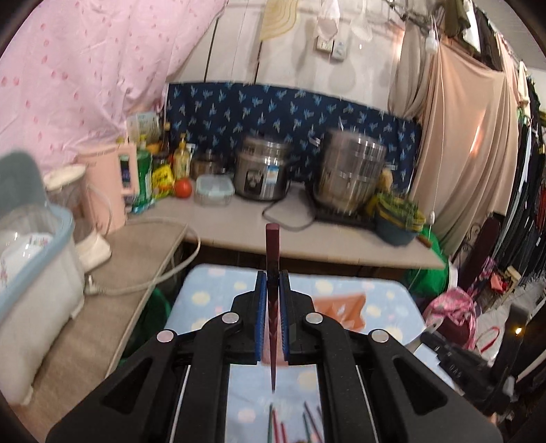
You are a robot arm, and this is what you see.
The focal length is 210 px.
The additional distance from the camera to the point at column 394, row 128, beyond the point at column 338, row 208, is 0.134 metres.
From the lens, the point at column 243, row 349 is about 0.064 metres away.
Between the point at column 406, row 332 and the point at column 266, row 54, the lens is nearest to the point at column 406, row 332.
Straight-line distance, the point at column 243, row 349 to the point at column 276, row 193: 0.870 metres.
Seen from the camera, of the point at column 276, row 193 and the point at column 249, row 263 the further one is the point at column 276, row 193.
